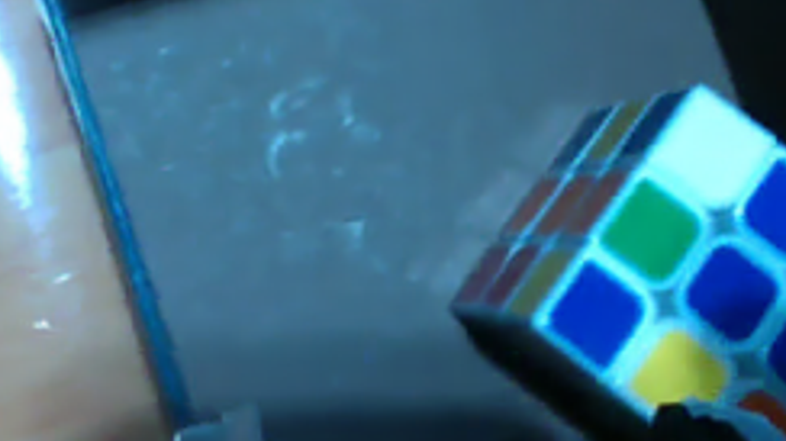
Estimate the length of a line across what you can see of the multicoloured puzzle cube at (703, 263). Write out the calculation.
Actual span ≈ 5.6 cm
Endpoints: (617, 401), (779, 145)
Span in pixels = √((779 − 617)² + (401 − 145)²) = 303 px
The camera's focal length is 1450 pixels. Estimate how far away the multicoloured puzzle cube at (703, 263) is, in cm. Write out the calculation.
Depth = focal length × actual span ÷ span in pixels = 1450 × 5.6 ÷ 303 = 26.8 cm
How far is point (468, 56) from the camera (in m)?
0.324
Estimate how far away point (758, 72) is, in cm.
31.3
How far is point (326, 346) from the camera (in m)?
0.316
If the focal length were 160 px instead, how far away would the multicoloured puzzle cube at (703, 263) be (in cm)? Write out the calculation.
Depth = focal length × actual span ÷ span in pixels = 160 × 5.6 ÷ 303 = 3.0 cm
